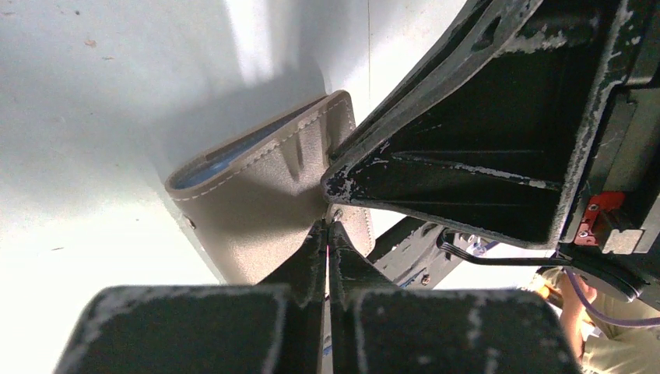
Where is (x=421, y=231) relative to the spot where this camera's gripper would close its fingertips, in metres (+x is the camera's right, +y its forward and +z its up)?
(0.072, 0.117, -0.016)

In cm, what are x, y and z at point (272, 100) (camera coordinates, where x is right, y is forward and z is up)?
(-2.3, 12.6, 3.3)

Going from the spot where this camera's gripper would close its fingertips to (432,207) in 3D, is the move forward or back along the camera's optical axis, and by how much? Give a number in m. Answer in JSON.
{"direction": "back", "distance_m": 0.028}

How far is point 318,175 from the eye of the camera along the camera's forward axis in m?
0.140

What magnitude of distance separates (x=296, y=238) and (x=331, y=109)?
2.25 inches

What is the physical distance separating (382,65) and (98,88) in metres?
0.111

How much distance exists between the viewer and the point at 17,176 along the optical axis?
89mm

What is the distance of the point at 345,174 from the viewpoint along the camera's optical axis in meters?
0.124

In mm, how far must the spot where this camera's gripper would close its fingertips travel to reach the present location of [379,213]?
74

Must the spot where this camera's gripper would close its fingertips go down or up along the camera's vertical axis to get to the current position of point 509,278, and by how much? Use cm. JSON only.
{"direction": "down", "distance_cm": 14.7}

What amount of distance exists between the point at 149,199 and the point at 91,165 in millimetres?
21

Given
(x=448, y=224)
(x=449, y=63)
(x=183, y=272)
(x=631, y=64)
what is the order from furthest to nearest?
(x=183, y=272) > (x=448, y=224) > (x=449, y=63) > (x=631, y=64)

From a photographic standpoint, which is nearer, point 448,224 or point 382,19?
point 448,224

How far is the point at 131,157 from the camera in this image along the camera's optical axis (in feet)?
0.343

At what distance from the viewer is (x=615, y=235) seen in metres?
0.087

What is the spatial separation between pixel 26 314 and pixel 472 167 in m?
0.151

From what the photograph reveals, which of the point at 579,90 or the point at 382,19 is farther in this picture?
the point at 382,19

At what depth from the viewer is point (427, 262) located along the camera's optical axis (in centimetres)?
30.4

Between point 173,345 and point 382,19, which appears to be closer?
point 173,345

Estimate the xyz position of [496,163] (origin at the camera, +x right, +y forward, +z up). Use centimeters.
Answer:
(5.1, 10.3, 0.7)

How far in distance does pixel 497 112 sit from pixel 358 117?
0.073 meters

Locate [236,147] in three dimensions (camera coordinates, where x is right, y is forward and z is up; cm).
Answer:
(-3.5, 12.3, 1.5)

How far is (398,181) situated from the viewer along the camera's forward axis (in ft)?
0.397

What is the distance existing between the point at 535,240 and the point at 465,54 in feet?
0.201

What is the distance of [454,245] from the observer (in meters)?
0.310

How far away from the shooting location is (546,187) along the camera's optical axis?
0.095 meters

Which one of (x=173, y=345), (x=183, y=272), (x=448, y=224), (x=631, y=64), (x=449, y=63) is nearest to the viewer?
(x=173, y=345)
